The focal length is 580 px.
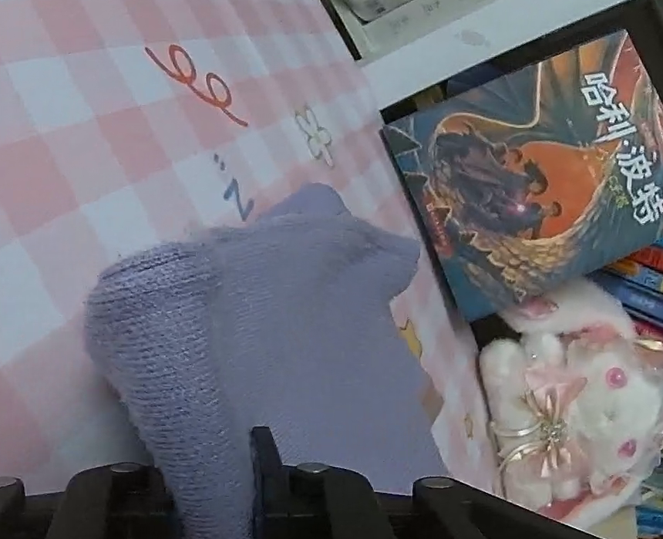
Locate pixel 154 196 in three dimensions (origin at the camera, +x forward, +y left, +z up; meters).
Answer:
(0.188, 0.060, 0.025)

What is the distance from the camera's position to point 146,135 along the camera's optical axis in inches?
7.72

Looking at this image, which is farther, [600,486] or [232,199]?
[600,486]

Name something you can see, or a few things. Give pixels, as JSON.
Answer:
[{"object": "soft purple knitted sock", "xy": [262, 327]}]

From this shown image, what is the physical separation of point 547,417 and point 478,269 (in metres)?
0.14

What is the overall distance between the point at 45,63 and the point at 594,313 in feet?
1.43

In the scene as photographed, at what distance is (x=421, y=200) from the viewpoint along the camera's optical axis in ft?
1.44

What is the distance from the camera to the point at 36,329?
0.13 meters

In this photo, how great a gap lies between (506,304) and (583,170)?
0.396 ft

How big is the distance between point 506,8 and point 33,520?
1.489 feet

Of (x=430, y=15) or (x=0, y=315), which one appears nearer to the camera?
(x=0, y=315)

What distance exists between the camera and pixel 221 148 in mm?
237

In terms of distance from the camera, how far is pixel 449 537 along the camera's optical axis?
7.8 cm

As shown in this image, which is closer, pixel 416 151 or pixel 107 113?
pixel 107 113

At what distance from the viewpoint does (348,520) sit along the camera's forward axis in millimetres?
83

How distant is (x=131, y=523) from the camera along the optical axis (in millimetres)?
87

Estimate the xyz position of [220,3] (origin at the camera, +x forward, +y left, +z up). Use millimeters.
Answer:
(284, 55, 145)

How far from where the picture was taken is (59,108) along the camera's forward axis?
161 mm
